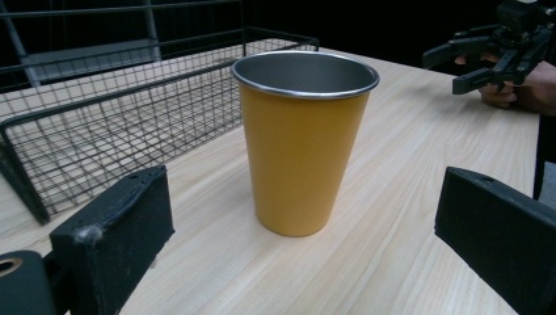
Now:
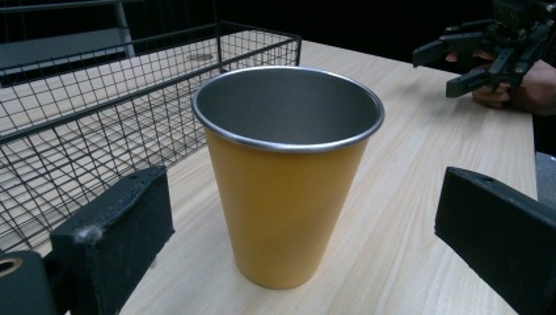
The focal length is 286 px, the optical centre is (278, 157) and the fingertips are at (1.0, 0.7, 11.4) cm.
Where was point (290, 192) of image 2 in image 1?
[304, 135]
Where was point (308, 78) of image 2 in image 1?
[321, 60]
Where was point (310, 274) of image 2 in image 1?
[319, 226]
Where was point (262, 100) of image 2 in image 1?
[283, 78]
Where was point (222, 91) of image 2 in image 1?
[251, 66]
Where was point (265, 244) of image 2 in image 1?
[281, 188]
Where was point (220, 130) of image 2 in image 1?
[252, 83]
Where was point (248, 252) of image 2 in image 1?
[266, 199]
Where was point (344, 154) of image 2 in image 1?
[347, 104]
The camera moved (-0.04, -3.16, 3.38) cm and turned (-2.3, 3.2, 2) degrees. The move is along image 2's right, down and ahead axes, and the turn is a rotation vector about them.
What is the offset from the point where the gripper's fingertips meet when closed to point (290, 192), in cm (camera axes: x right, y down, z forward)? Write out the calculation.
In image 1: (304, 135)
Lens distortion: small
Corrected for the turn = (304, 135) rotated by (2.3, -3.2, -2) degrees = (287, 123)
Disparity in y = 123 - 192 = -69 px
Pixels from centre = 123 - 157 = -34 px
Depth = (focal length · move down - pixels from centre · move ahead) / disparity = (286 · (-3.16) - (-34) · 3.38) / (-69) = (-903.76 - (-114.92)) / (-69) = -788.84 / (-69) = 11.4 cm
Right of the camera = (x - centre x) · depth / focal length = (290 - 278) · 11.4 / 286 = 0.5 cm
Down from the camera = (y - centre y) · depth / focal length = (192 - 157) · 11.4 / 286 = 1.4 cm
Offset = (right, down, depth) - fingertips = (0.5, 1.4, 11.4) - (1.0, 0.7, 11.4) = (-0.5, 0.7, 0.0) cm
Would the fingertips close on that exact spot? yes
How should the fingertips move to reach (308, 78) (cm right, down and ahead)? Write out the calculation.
In image 1: (321, 60)
Lens distortion: small
Corrected for the turn = (321, 60) rotated by (2.3, -3.2, -2) degrees = (302, 47)
Disparity in y = 47 - 78 = -31 px
Pixels from centre = 47 - 157 = -110 px
Depth = (focal length · move down - pixels from centre · move ahead) / disparity = (286 · (-3.16) - (-110) · 3.38) / (-31) = (-903.76 - (-371.8)) / (-31) = -531.96 / (-31) = 17.2 cm
Right of the camera = (x - centre x) · depth / focal length = (308 - 278) · 17.2 / 286 = 1.8 cm
Down from the camera = (y - centre y) · depth / focal length = (78 - 157) · 17.2 / 286 = -4.8 cm
Offset = (right, down, depth) - fingertips = (1.8, -4.8, 17.2) - (1.0, 0.7, 11.4) = (0.8, -5.5, 5.8) cm
Would the fingertips close on that exact spot? no
